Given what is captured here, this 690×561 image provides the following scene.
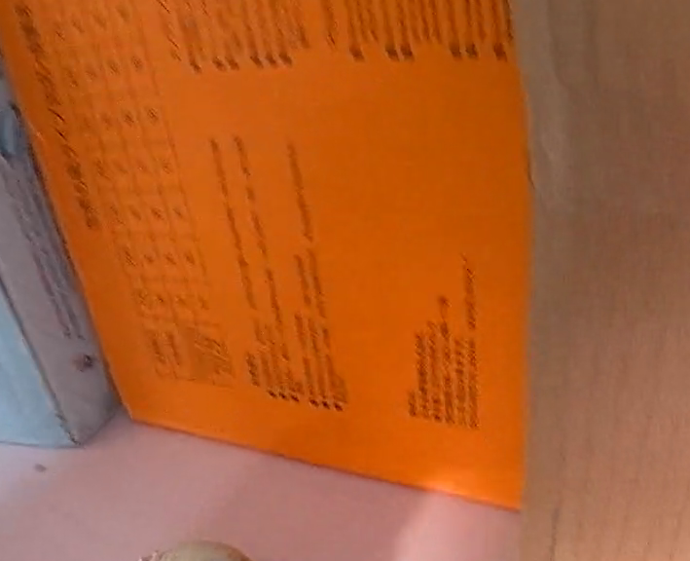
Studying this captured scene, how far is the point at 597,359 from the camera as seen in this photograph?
5.43 inches

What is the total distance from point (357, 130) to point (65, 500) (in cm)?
19.2

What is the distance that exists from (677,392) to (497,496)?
12.2 cm

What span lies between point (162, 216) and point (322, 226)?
0.061 m

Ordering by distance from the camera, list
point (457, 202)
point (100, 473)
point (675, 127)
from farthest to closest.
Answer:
point (100, 473) > point (457, 202) > point (675, 127)

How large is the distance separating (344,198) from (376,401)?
0.073 m

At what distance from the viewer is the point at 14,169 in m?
0.254

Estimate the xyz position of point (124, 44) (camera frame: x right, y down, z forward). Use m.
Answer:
(-0.066, -0.076, 0.214)

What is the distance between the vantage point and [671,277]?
0.393 ft

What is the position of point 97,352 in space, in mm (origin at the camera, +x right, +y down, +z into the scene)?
(-107, 30, 303)

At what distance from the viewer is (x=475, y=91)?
17.7 centimetres

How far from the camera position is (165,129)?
22.5 cm

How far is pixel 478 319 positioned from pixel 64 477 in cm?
19.0

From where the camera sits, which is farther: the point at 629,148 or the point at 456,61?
the point at 456,61

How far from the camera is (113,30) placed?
0.698 feet

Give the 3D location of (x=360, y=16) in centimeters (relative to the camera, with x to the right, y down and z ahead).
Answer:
(0.6, -6.9, 18.1)

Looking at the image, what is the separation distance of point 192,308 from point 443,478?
10.8 centimetres

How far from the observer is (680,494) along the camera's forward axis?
14.0 centimetres

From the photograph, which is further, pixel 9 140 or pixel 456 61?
pixel 9 140

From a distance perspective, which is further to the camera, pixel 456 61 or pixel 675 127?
pixel 456 61

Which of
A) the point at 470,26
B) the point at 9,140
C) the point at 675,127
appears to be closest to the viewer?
the point at 675,127

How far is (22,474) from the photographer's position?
29.2 centimetres

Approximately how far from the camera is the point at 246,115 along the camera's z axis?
0.689 feet
